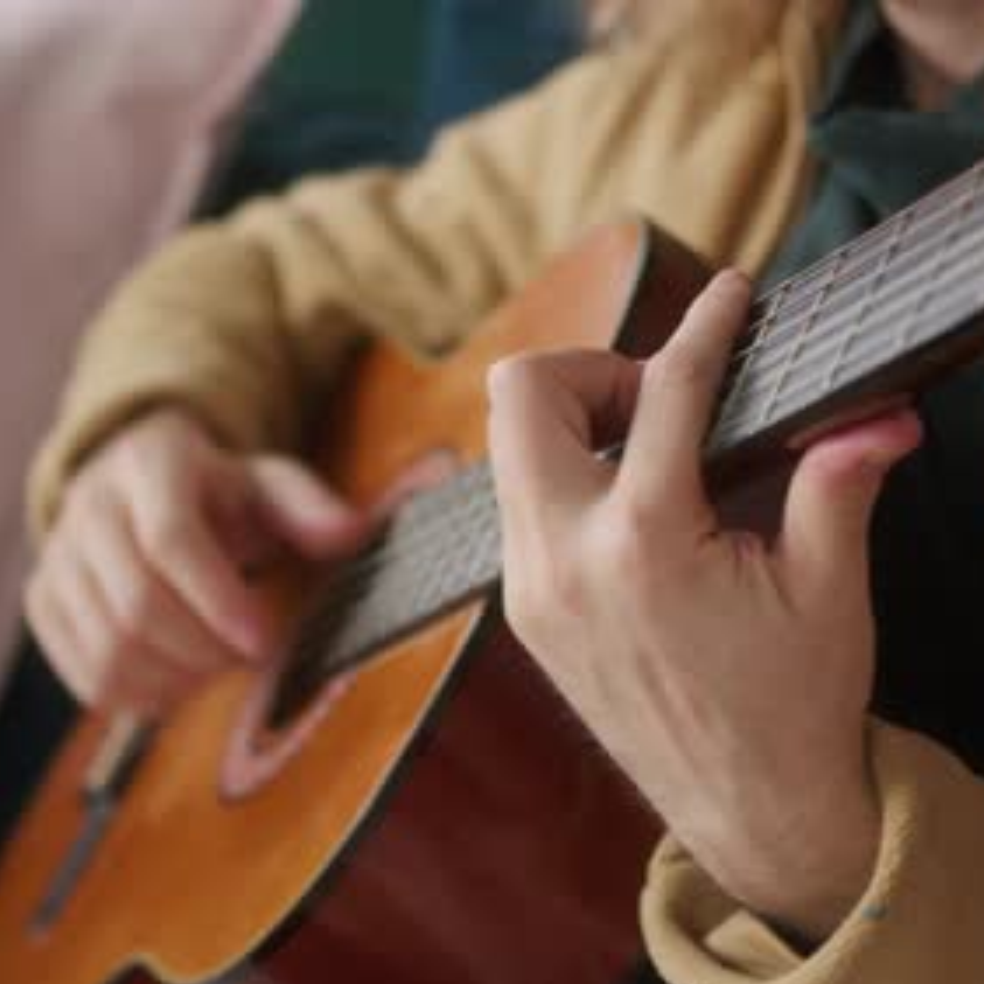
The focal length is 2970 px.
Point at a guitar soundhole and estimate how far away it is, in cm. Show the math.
Position in the image: (271, 733)
Endpoints: (222, 796), (330, 681)
Size in pixels = sqrt((330 - 222)^2 + (796 - 681)^2) = 158 px
True size ≈ 6.6 cm
Distance from the camera = focal length * true size / size in pixels = 2970 * 6.6 / 158 = 124.1 cm
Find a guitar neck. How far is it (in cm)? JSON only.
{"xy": [859, 327], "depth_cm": 88.0}
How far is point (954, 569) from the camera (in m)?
1.092
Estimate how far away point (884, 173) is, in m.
1.139
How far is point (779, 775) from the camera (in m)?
0.893
